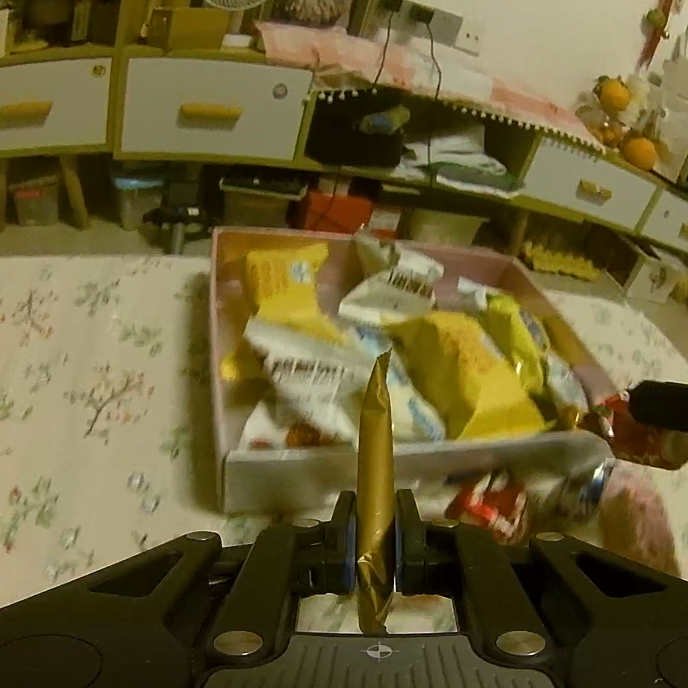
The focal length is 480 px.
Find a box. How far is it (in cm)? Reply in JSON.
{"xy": [177, 28], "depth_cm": 63.3}
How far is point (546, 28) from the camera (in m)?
1.018
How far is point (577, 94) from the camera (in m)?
1.188
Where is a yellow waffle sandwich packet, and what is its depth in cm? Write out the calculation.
Pixel: (457, 367)
Endpoints: (429, 401), (501, 356)
Size in pixels = sqrt((501 - 429)^2 + (401 - 356)^2) = 85 px
Physical size: about 5.0 cm
Depth = focal length * physical size / size in pixels = 480 * 5.0 / 85 = 28.2 cm
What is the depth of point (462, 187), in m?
1.005
